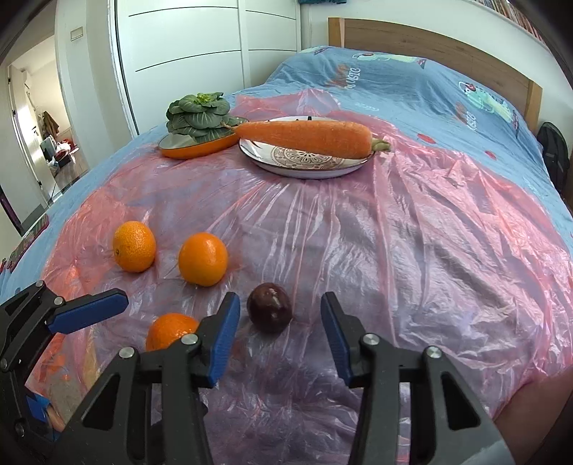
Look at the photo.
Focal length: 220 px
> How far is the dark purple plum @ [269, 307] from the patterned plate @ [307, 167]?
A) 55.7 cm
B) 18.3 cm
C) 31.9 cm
B
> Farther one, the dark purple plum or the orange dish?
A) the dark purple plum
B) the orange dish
B
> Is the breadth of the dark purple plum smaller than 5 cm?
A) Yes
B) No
A
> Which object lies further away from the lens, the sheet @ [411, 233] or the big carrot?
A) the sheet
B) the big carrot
B
